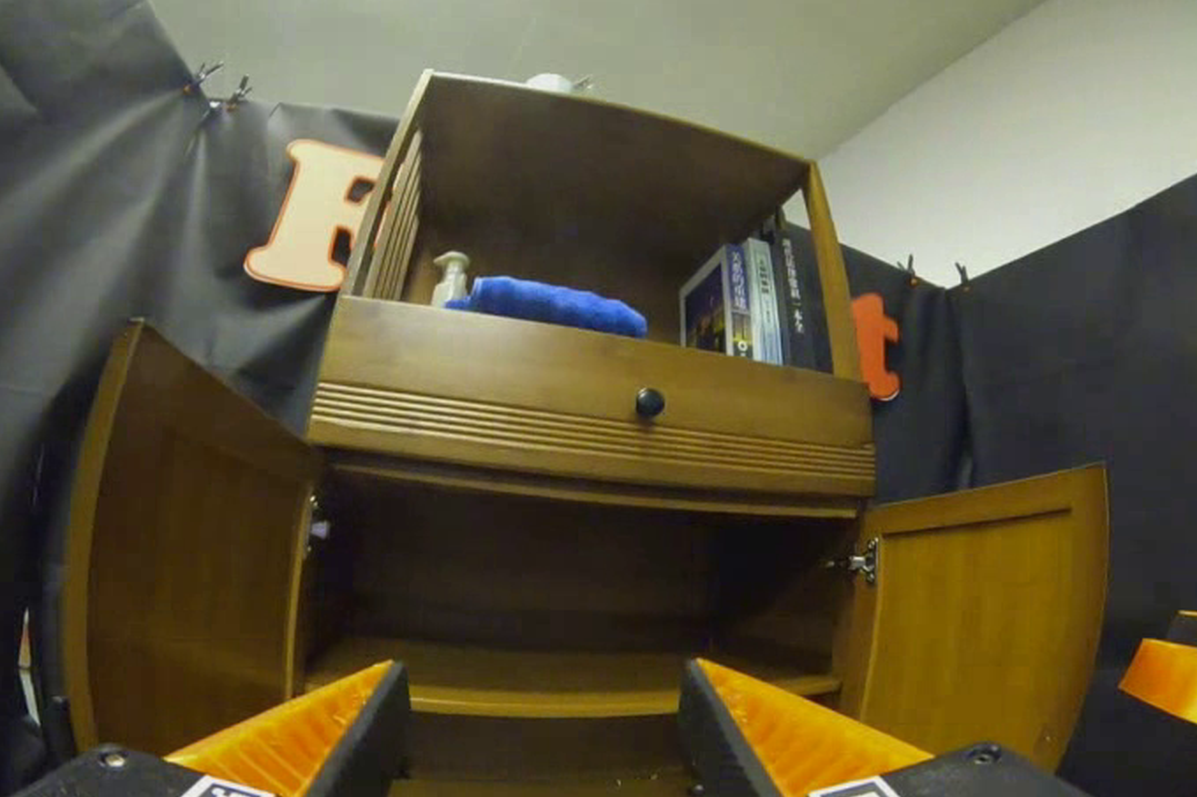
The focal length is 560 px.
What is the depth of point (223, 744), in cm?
8.2
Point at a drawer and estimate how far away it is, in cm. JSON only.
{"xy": [483, 392], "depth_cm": 45.3}
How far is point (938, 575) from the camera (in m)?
0.388
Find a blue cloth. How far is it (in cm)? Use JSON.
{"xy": [515, 298], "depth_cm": 51.2}
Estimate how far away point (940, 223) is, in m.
1.419
